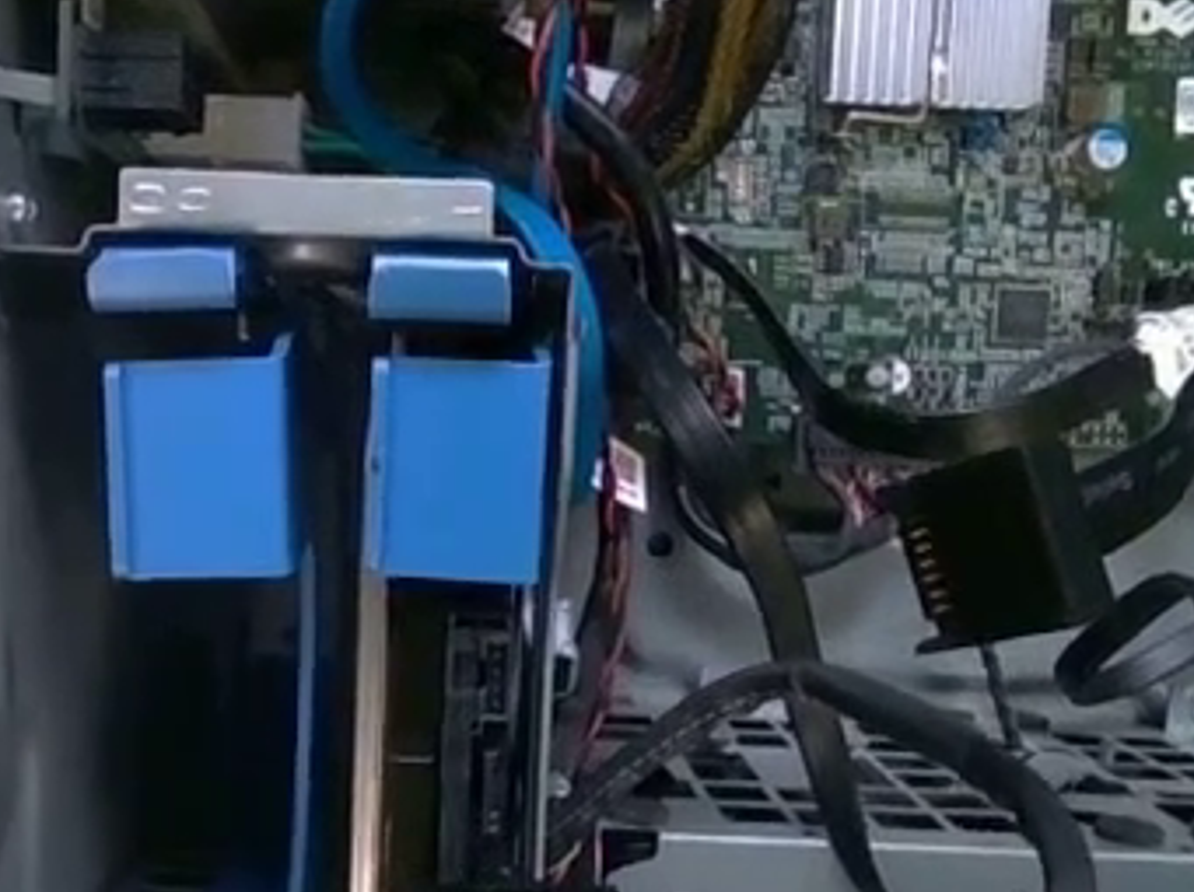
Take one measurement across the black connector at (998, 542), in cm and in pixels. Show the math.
True size: about 1.4 cm
Edge pixels: (973, 461), (1028, 634)
Size in the image = sqrt((1028 - 973)^2 + (634 - 461)^2) = 182 px
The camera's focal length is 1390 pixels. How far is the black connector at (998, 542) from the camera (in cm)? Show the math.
Distance from the camera = focal length * true size / size in the image = 1390 * 1.4 / 182 = 10.7 cm
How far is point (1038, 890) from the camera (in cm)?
22.3
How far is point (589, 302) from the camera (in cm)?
20.5
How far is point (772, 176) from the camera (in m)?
0.291
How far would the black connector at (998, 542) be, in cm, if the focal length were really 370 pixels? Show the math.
Distance from the camera = focal length * true size / size in the image = 370 * 1.4 / 182 = 2.8 cm
